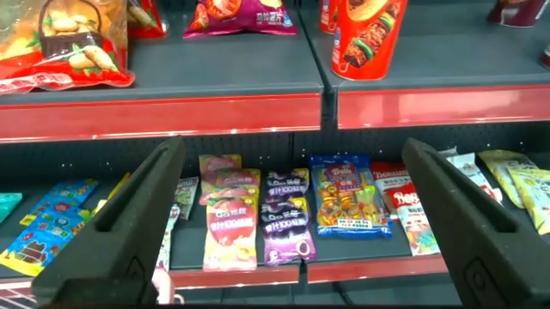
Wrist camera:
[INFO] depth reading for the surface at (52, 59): 30.6 cm
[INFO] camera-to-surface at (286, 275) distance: 60.3 cm
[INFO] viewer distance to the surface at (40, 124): 31.2 cm
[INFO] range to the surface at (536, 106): 31.3 cm
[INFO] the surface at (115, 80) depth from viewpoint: 31.3 cm
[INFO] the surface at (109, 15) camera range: 33.4 cm
